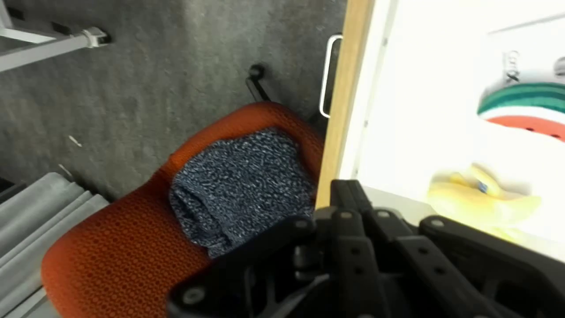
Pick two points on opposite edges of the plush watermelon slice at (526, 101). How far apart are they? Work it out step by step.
Physical size ~ 4.6 cm
Edge pixels: (520, 127), (532, 83)
Size in the image = sqrt((532 - 520)**2 + (127 - 83)**2) = 46 px
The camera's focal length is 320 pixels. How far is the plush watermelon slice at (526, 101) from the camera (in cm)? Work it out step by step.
Depth = focal length * physical size / size in the image = 320 * 4.6 / 46 = 32.0 cm
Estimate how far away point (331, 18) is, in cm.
112.5
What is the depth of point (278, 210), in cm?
80.4
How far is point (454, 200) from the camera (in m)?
0.412
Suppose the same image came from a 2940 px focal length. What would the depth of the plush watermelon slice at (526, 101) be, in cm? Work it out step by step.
Depth = focal length * physical size / size in the image = 2940 * 4.6 / 46 = 294.0 cm
